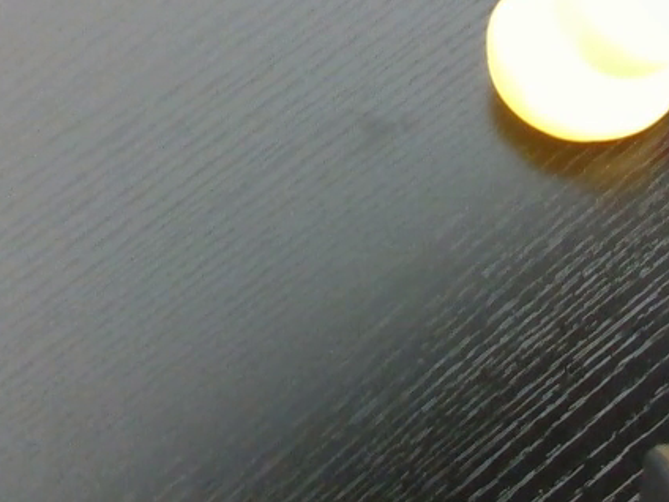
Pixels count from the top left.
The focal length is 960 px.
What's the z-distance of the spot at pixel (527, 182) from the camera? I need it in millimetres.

It's about 237 mm away.

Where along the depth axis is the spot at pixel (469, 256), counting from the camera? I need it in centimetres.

Depth: 23.1 cm.

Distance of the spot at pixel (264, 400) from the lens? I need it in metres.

About 0.223 m from the camera.

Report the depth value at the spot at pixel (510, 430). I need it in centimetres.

Somewhere near 21.1 cm.

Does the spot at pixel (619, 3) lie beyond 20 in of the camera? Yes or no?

no

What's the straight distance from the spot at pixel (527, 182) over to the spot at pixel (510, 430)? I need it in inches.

Best guess: 2.5 in.

